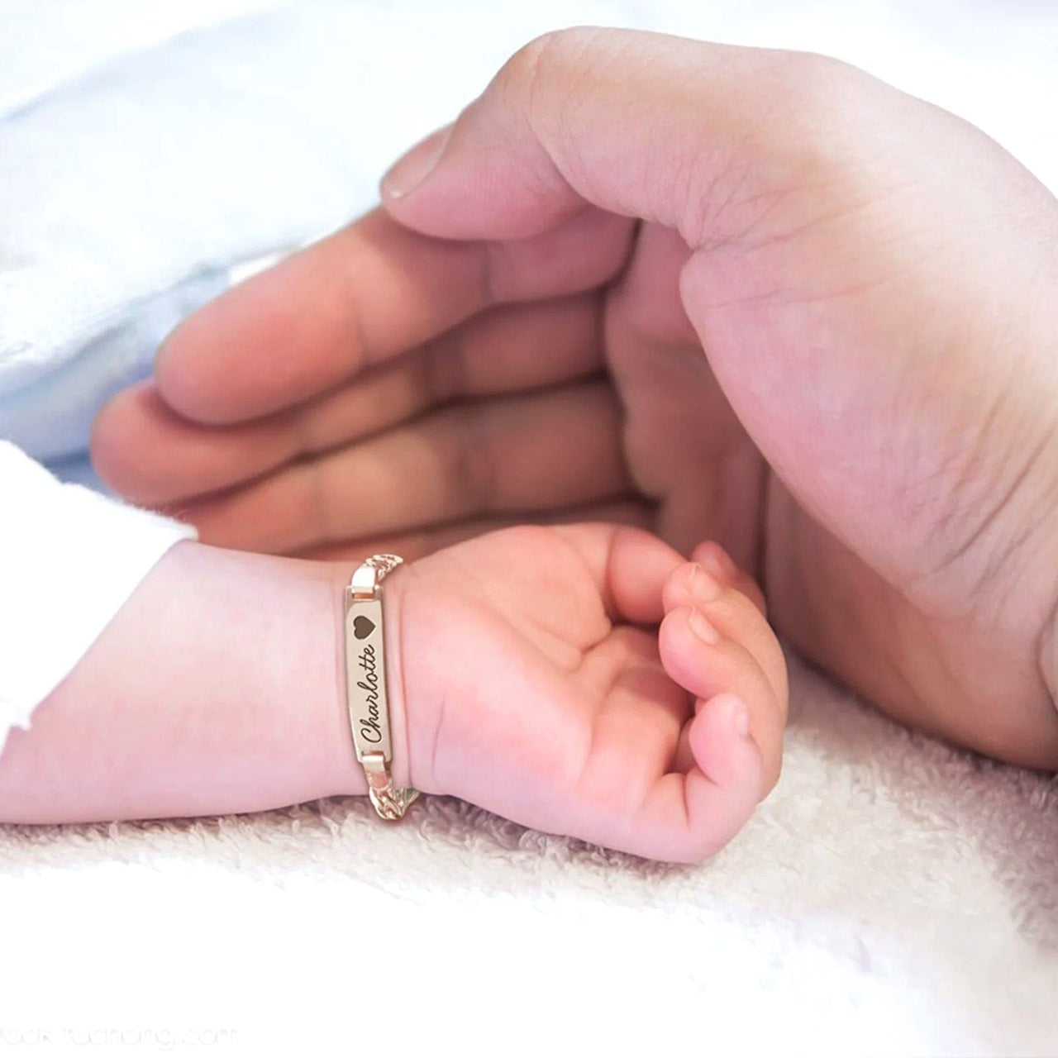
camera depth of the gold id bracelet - 0.28 m
